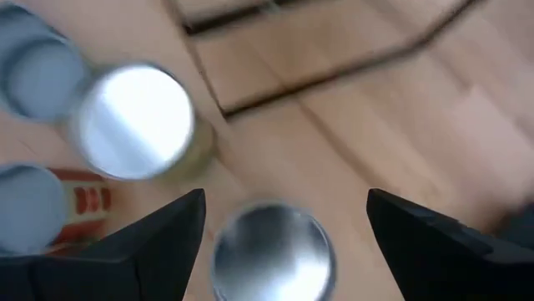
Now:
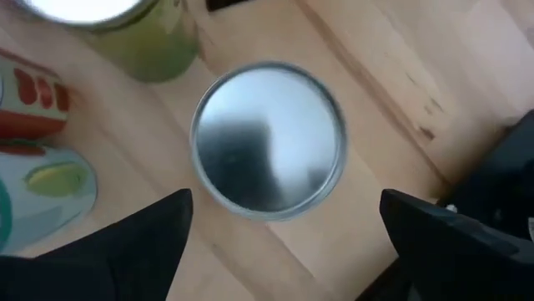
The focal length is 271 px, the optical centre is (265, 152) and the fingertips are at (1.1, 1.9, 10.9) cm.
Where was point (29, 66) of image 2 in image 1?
[84, 180]
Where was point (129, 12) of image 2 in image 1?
[171, 161]
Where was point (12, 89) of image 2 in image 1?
[72, 206]
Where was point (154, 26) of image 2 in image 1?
[187, 161]
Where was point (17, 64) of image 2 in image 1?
[76, 183]
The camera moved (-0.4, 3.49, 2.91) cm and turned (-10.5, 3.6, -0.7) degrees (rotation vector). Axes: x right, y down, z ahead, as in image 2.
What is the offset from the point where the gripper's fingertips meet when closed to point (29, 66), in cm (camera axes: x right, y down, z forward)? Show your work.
In image 1: (84, 180)
Lens distortion: small
Without the rotation = (84, 180) rotated by (10.5, -3.6, 0.7) degrees = (58, 128)
Parallax in y = 128 − 66 = 62 px
Pixels from centre = 128 − 152 = -24 px
Depth = (focal length × move down − pixels from centre × move ahead) ÷ parallax = (271 × 3.49 − (-24) × 2.91) ÷ 62 = (945.79 − (-69.84)) ÷ 62 = 1015.63 ÷ 62 = 16.4 cm
Right of the camera = (x − centre x) × depth ÷ focal length = (29 − 265) × 16.4 ÷ 271 = -14.3 cm
Down from the camera = (y − centre y) × depth ÷ focal length = (66 − 152) × 16.4 ÷ 271 = -5.2 cm
From the fingertips = (right, down, depth) − fingertips = (-14.3, -5.2, 16.4) − (1.1, 1.9, 10.9) = (-15.4, -7.1, 5.5) cm
Would closing now pinch that exact spot? no
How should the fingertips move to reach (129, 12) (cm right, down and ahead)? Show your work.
In image 1: (171, 161)
Lens distortion: small
Without the rotation = (171, 161) rotated by (10.5, -3.6, 0.7) degrees = (150, 109)
Parallax in y = 109 − 12 = 97 px
Pixels from centre = 109 − 152 = -43 px
Depth = (focal length × move down − pixels from centre × move ahead) ÷ parallax = (271 × 3.49 − (-43) × 2.91) ÷ 97 = (945.79 − (-125.13)) ÷ 97 = 1070.92 ÷ 97 = 11.0 cm
Right of the camera = (x − centre x) × depth ÷ focal length = (129 − 265) × 11.0 ÷ 271 = -5.5 cm
Down from the camera = (y − centre y) × depth ÷ focal length = (12 − 152) × 11.0 ÷ 271 = -5.7 cm
From the fingertips = (right, down, depth) − fingertips = (-5.5, -5.7, 11.0) − (1.1, 1.9, 10.9) = (-6.6, -7.6, 0.1) cm
Would closing now pinch that exact spot? no
